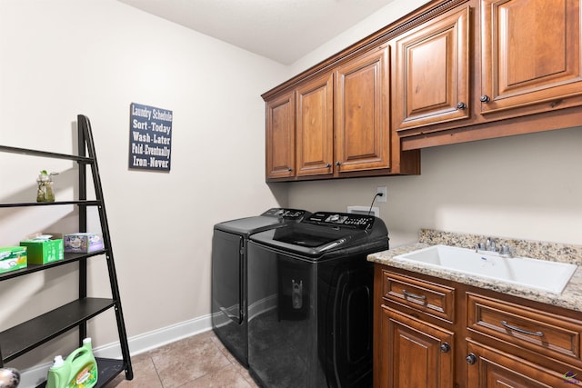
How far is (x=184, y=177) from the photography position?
7.30 ft

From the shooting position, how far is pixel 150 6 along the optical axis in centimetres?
198

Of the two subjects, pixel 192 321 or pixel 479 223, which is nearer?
pixel 479 223

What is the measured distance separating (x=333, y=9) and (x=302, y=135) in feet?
3.21

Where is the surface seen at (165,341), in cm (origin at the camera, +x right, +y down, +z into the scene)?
(-102, 120, 214)

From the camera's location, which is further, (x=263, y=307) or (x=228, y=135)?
(x=228, y=135)

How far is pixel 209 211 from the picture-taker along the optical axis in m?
2.37

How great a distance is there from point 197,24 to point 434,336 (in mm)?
2695

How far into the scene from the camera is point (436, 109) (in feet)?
4.55

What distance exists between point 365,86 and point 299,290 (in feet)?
4.39

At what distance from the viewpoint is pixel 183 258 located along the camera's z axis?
7.34 feet

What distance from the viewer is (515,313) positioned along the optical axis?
95cm

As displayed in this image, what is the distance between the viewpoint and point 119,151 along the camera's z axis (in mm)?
1948

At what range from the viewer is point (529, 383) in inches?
36.5

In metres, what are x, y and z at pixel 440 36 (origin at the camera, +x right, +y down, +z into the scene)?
(0.77, -0.81, 1.36)

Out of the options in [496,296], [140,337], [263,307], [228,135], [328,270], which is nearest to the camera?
[496,296]

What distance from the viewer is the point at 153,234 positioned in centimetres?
209

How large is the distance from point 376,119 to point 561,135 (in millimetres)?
879

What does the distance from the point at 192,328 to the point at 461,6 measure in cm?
285

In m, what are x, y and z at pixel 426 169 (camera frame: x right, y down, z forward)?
(0.91, -0.17, 1.77)

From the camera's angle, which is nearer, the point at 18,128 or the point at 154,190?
the point at 18,128

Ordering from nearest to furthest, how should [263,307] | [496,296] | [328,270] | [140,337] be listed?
[496,296], [328,270], [263,307], [140,337]

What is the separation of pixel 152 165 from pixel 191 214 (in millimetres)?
506
